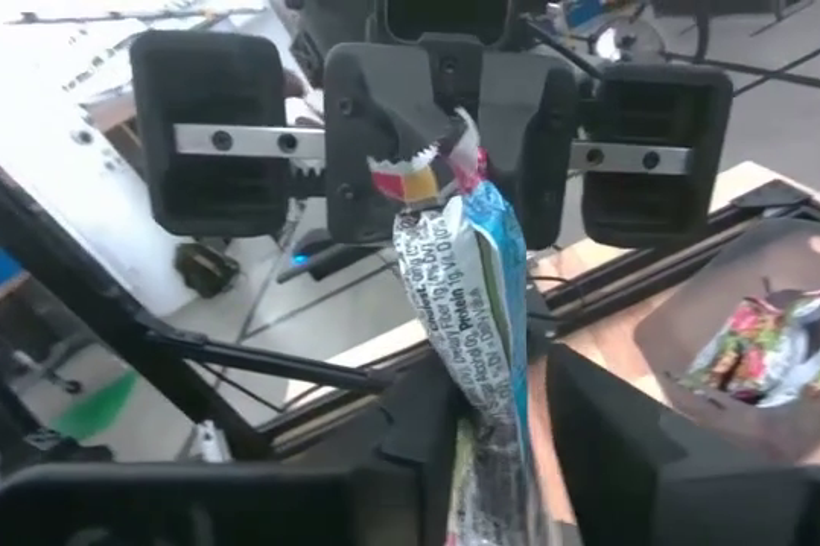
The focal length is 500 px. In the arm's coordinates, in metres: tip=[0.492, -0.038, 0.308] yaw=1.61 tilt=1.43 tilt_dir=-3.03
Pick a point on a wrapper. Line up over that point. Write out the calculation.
Wrapper: at (484, 441)
Going straight down, the gripper lands at: (502, 361)
Gap right in the picture ≈ -0.006 m
Gap up in the picture ≈ -0.019 m
Picture right, in the arm's axes = (cos(yaw), sin(yaw)) = (cos(1.61), sin(1.61)) = (-0.039, 0.999)
Picture up, in the arm's axes = (-sin(yaw), cos(yaw)) = (-0.999, -0.039)
Move = gap right × picture right + gap up × picture up = -0.006 × (-0.039, 0.999) + (-0.019) × (-0.999, -0.039) = (0.019, -0.005) m
New position = tip + move = (0.492, -0.038) + (0.019, -0.005) = (0.511, -0.043) m
Distance to move = √(0.019² + (-0.005)²) = 0.01965 m
Lined up already (within 0.02 m)? 0.01965 < 0.02, so yes
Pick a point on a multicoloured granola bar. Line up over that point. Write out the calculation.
Multicoloured granola bar: at (476, 318)
Going straight down, the gripper lands at: (502, 361)
Gap right in the picture ≈ 0.003 m
Gap up in the picture ≈ -0.016 m (measured in the arm's xy plane; from this camera angle, the point appears above the landing spot)
Picture right, in the arm's axes = (cos(yaw), sin(yaw)) = (cos(1.61), sin(1.61)) = (-0.039, 0.999)
Picture up, in the arm's axes = (-sin(yaw), cos(yaw)) = (-0.999, -0.039)
Move = gap right × picture right + gap up × picture up = 0.003 × (-0.039, 0.999) + (-0.016) × (-0.999, -0.039) = (0.016, 0.004) m
New position = tip + move = (0.492, -0.038) + (0.016, 0.004) = (0.508, -0.034) m
Distance to move = √(0.016² + 0.004²) = 0.016 m
Lined up already (within 0.02 m)? 0.016 < 0.02, so yes
